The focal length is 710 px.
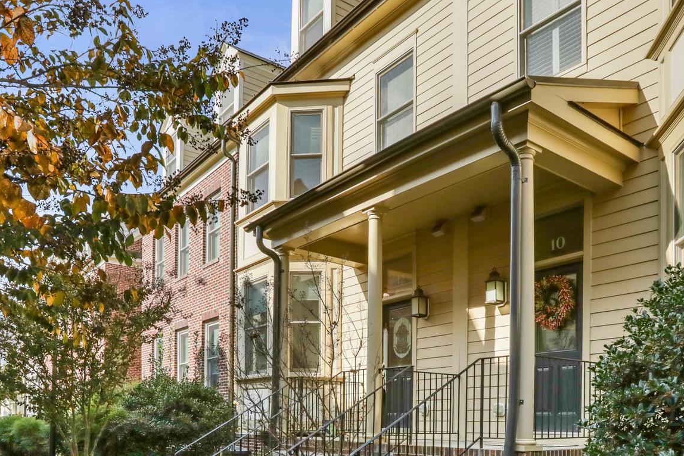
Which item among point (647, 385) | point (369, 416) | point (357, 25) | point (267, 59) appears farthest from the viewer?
point (267, 59)

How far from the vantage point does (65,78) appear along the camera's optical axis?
477 centimetres

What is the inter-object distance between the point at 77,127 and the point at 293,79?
9.68 meters

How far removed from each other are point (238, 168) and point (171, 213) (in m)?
11.5

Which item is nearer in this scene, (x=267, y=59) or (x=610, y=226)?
(x=610, y=226)

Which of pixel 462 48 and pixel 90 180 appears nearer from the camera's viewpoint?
pixel 90 180

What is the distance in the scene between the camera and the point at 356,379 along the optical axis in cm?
1042

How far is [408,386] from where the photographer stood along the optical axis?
10.5m

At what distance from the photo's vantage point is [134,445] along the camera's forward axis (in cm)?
1056

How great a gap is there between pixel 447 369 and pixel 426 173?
122 inches

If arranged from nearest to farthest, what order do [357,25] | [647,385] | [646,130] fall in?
[647,385], [646,130], [357,25]

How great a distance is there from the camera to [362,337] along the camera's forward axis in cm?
1093

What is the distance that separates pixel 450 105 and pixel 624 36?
2770 millimetres

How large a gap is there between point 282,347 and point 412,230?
8.69ft

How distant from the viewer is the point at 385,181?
866 cm

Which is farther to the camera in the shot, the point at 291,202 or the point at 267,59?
the point at 267,59

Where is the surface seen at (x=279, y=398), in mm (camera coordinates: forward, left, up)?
(10091, 892, -2450)

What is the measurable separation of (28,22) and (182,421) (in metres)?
7.68

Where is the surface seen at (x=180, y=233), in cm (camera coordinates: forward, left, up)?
(1921, 432, -17)

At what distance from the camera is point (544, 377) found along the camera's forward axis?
763 centimetres

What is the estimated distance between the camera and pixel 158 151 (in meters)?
4.77

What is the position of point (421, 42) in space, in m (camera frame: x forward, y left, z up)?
(11.18, -1.22, 2.83)

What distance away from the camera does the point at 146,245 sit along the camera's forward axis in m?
20.9
